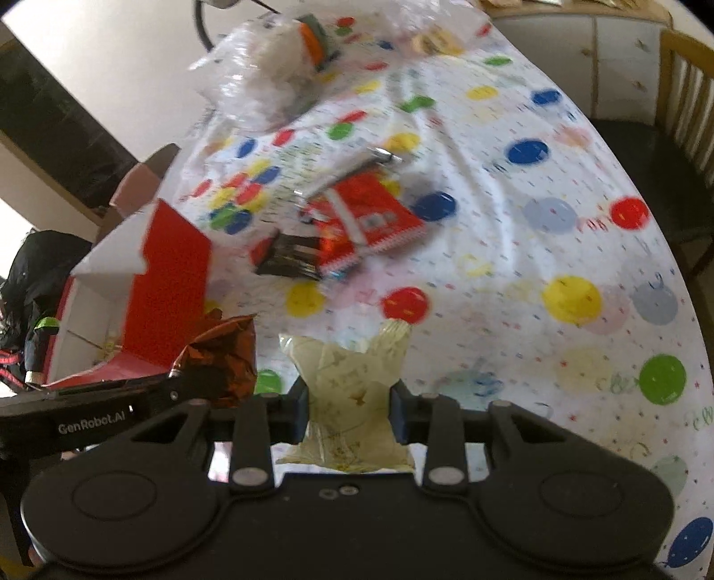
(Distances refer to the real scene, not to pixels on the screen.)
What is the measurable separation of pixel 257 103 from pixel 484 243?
44.2cm

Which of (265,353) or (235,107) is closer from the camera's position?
(265,353)

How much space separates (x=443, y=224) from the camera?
0.299 metres

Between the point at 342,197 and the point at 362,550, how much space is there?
30.7cm

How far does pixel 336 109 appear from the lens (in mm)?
473

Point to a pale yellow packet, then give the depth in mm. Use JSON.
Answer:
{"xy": [352, 370], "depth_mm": 130}

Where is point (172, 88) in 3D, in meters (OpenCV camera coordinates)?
(-0.606, -0.734, 0.838)

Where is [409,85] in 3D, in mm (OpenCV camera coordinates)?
(94, -340, 434)

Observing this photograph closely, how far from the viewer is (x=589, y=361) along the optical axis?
19.5 cm

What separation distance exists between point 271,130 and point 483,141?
367 millimetres

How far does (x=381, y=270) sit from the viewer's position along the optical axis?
0.999 feet

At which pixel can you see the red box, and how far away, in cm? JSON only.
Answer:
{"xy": [164, 285], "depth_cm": 33.1}

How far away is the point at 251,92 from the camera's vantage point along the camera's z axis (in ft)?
1.475

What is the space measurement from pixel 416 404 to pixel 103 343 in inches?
23.09

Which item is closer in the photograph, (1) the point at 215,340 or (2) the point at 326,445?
(2) the point at 326,445

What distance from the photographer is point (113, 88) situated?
772 millimetres

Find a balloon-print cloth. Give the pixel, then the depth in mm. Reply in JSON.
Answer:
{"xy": [535, 267], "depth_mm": 244}

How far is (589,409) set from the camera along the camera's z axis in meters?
0.181

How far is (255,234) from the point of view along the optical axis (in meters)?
0.405

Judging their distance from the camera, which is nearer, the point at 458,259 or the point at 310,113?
the point at 458,259

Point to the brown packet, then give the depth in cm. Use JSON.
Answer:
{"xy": [223, 361], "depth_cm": 19.8}
